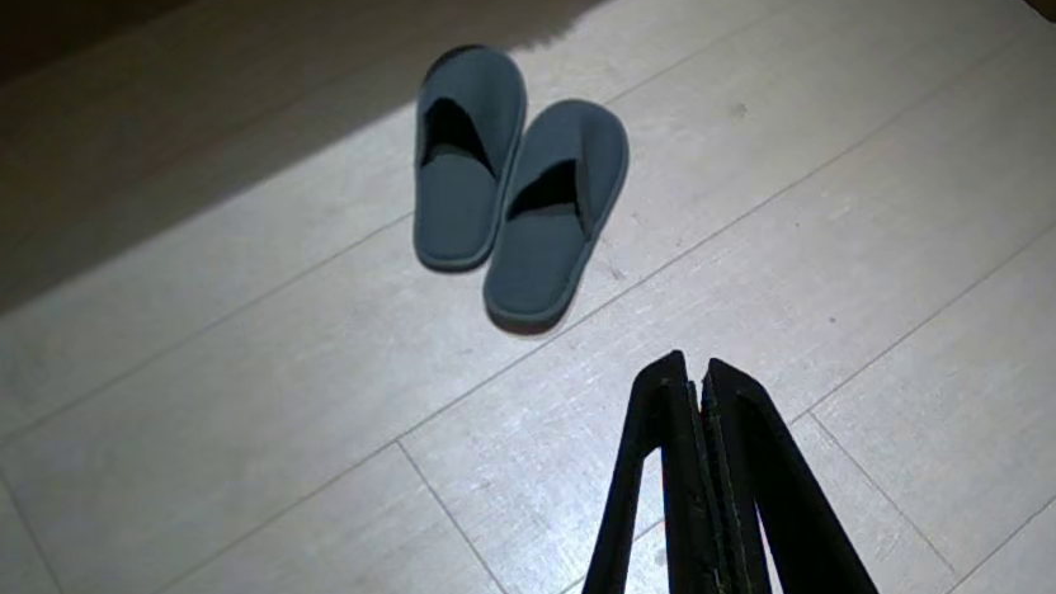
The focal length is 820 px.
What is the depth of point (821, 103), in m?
0.902
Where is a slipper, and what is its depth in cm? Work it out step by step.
Position in the image: (474, 97)
Edge pixels: (416, 156), (513, 160)
Span in pixels = sqrt((513 - 416)^2 + (160 - 156)^2) = 97 px
Real span ≈ 9.7 cm
Distance from the camera = focal length * real span / span in pixels = 820 * 9.7 / 97 = 82.0 cm
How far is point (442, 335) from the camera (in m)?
0.767
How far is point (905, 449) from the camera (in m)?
0.746
